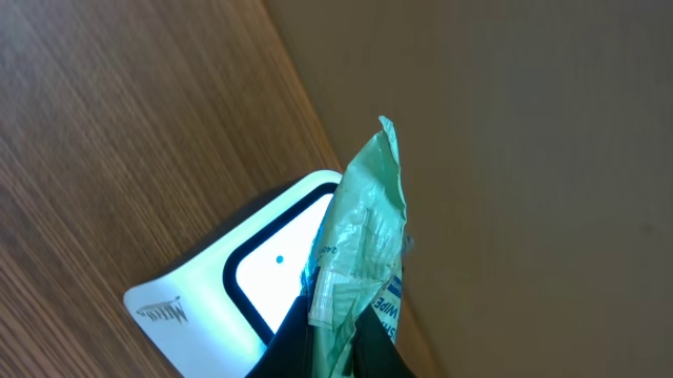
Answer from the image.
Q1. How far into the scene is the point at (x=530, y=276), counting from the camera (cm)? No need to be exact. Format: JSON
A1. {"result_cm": 27}

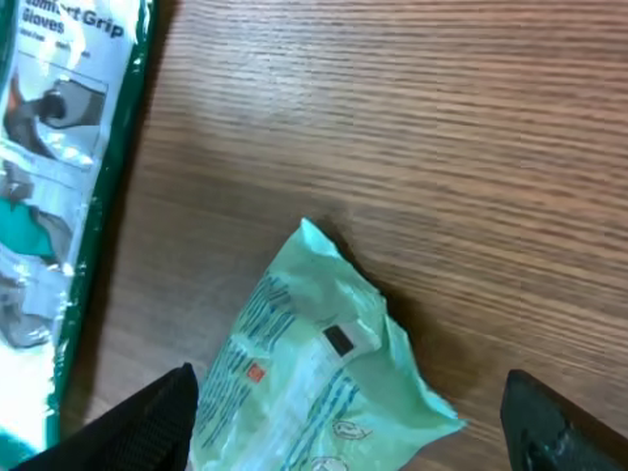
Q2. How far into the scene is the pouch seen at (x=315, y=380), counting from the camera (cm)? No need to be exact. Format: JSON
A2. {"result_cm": 12}

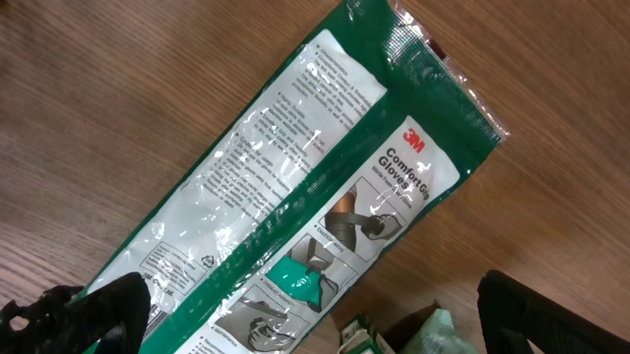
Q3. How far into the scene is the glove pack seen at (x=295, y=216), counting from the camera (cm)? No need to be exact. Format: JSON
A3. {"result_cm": 19}

